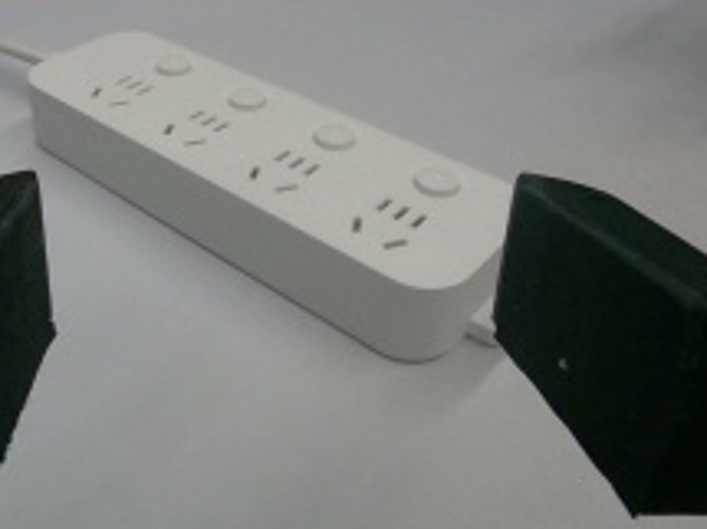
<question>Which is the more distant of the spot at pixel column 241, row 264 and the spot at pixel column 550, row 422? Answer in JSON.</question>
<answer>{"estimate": "spot at pixel column 241, row 264"}</answer>
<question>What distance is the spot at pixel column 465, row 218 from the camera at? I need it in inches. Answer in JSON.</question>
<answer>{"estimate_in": 9.2}</answer>
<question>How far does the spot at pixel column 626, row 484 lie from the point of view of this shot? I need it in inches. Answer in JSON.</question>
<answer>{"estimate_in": 3.6}</answer>
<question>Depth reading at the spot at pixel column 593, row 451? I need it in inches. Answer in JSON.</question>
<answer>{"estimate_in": 3.8}</answer>
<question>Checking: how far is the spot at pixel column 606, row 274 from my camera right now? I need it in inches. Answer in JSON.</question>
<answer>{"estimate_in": 3.6}</answer>
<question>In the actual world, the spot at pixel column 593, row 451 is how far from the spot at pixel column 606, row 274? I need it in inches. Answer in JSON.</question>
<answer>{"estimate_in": 0.9}</answer>
